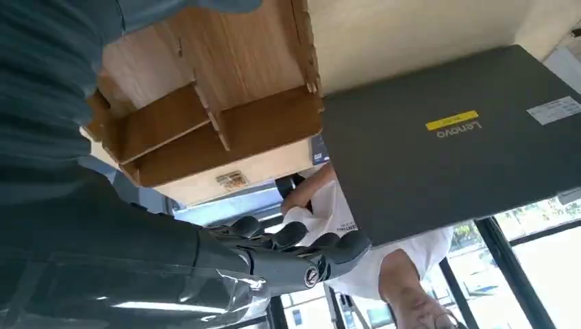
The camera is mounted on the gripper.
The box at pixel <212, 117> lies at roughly 26.3 cm from the camera.
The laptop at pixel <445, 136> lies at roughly 39.7 cm from the camera.
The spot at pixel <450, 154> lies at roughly 38.1 cm from the camera.
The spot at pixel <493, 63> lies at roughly 45.6 cm from the camera.
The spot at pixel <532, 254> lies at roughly 274.7 cm from the camera.
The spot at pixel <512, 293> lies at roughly 272.2 cm from the camera.
